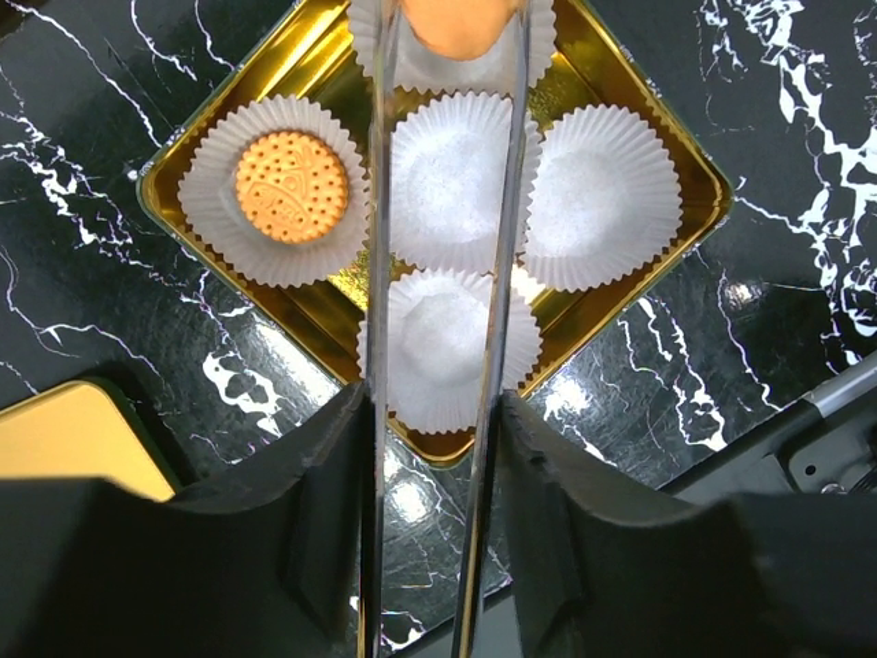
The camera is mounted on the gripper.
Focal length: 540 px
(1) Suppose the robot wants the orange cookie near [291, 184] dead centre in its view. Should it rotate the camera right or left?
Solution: left
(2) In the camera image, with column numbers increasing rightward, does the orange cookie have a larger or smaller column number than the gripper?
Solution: smaller
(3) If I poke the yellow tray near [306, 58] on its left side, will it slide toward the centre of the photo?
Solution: yes
